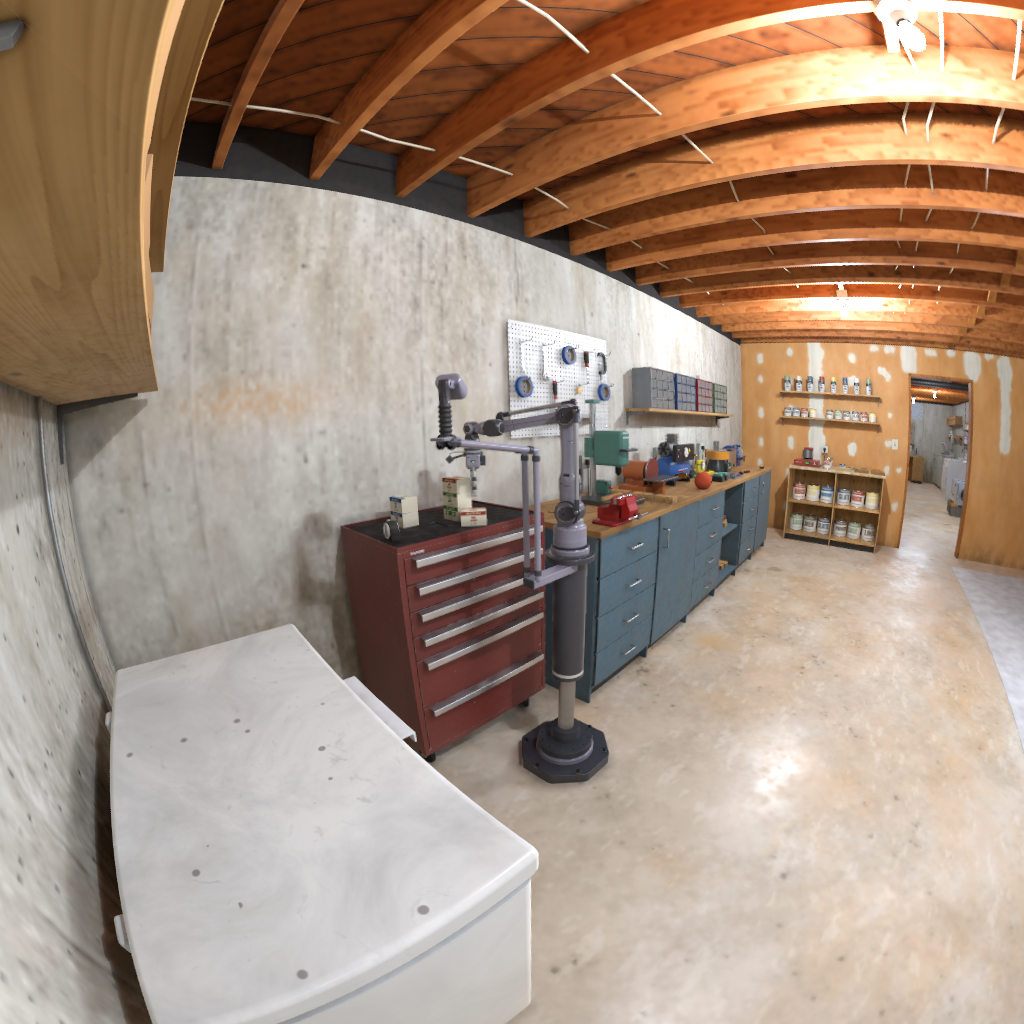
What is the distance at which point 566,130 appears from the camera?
1.310m

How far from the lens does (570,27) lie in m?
0.729

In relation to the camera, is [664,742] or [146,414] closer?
[146,414]

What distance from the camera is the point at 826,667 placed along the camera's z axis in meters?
1.960

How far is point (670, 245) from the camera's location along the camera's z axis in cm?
227.8

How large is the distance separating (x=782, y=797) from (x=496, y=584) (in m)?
1.426

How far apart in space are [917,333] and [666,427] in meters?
3.307

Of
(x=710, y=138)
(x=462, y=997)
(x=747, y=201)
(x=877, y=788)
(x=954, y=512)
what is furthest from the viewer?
(x=954, y=512)

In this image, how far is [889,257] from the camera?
159.4 cm

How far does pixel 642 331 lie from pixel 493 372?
1.606 m

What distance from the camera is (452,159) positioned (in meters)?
1.281

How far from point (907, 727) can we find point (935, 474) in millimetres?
12425

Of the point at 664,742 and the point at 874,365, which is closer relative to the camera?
the point at 664,742

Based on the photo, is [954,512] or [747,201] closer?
[747,201]

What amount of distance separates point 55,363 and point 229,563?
1017 millimetres

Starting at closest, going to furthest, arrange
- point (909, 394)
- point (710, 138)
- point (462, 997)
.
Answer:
point (462, 997), point (710, 138), point (909, 394)

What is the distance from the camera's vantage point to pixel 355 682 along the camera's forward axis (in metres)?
0.822

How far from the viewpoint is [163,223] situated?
0.671m

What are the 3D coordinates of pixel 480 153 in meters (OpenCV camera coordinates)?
(-0.144, -1.644, 1.528)

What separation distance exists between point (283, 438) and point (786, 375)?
527.6cm

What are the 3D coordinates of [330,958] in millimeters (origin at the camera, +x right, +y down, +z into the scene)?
(-184, 453, 247)

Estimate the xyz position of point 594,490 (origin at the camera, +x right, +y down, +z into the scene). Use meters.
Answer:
(0.462, -0.121, 2.417)

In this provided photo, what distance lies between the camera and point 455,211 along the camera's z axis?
1.762 meters
